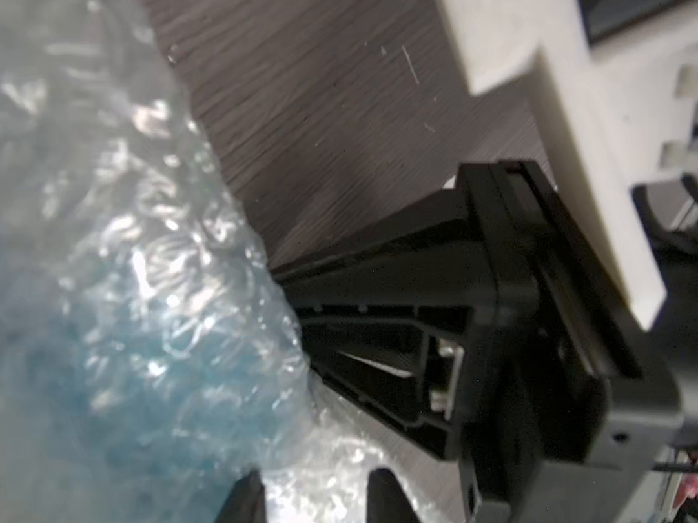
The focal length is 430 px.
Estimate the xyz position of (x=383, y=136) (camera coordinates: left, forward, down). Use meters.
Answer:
(-0.013, 0.175, -0.047)

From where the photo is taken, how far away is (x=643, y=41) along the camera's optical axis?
0.269 ft

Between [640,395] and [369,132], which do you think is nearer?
[640,395]

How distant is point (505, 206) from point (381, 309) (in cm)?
4.5

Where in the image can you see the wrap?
[105, 364]

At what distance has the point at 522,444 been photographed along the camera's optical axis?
104mm

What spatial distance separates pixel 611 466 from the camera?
0.09 meters

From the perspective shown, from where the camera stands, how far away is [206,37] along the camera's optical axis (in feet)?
0.39

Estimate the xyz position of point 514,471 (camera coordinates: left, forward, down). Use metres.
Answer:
(-0.039, 0.109, 0.047)

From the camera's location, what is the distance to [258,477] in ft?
0.30

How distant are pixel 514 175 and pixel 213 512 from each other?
119 millimetres

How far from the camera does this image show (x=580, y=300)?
0.10m

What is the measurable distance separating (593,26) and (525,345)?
0.06 metres

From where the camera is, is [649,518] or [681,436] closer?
[681,436]

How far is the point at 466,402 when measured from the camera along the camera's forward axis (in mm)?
118

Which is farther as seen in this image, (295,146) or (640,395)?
(295,146)

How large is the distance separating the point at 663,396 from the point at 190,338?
0.09 m

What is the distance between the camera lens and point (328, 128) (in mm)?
156
